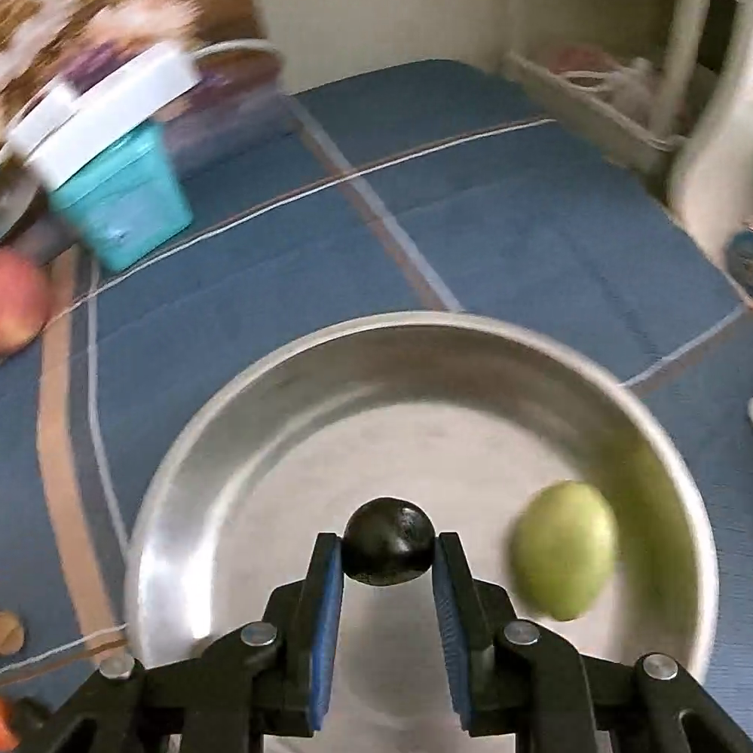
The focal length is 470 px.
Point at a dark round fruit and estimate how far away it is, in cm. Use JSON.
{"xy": [388, 540], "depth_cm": 12.1}
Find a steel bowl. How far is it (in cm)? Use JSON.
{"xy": [264, 438], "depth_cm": 20.6}
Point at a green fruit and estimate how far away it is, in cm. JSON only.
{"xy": [565, 548], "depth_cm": 15.6}
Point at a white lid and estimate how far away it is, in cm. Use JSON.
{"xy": [111, 111], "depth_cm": 19.4}
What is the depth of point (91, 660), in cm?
18.2
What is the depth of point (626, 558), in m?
0.176
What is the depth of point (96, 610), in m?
0.192
